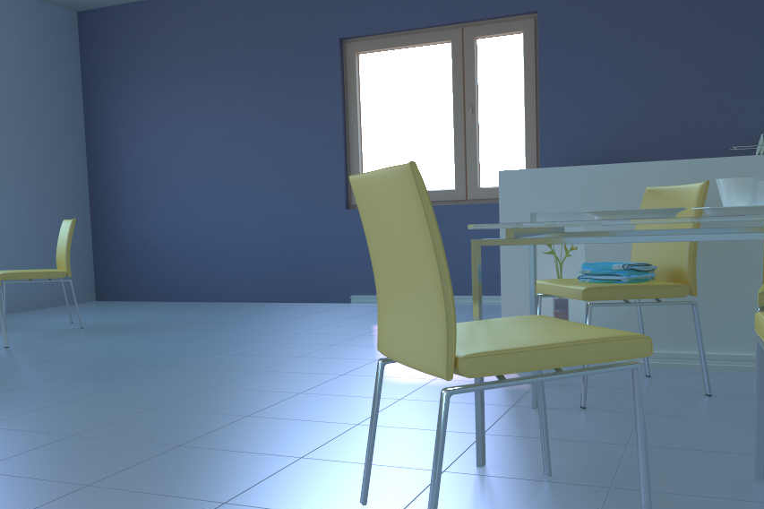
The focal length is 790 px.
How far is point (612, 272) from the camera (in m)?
2.663
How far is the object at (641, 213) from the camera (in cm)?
183.3
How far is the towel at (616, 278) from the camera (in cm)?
267.4
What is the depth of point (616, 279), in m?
2.669
